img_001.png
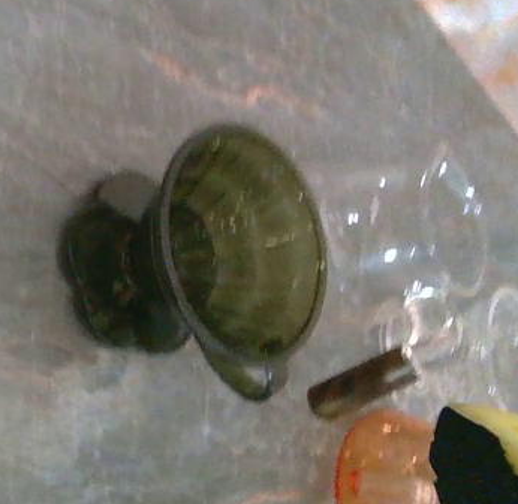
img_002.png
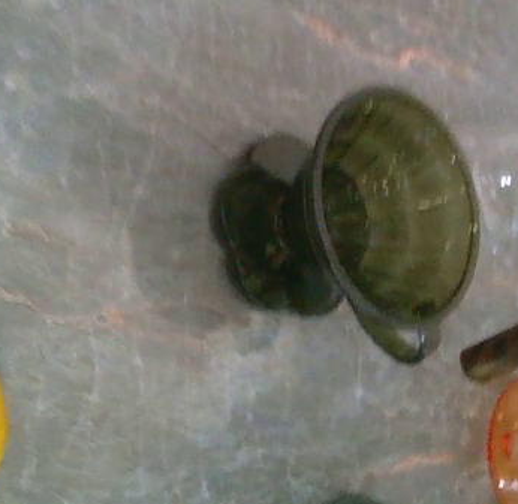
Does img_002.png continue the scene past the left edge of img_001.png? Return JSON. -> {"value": "yes"}
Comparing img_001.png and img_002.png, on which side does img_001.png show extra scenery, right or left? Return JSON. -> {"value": "right"}
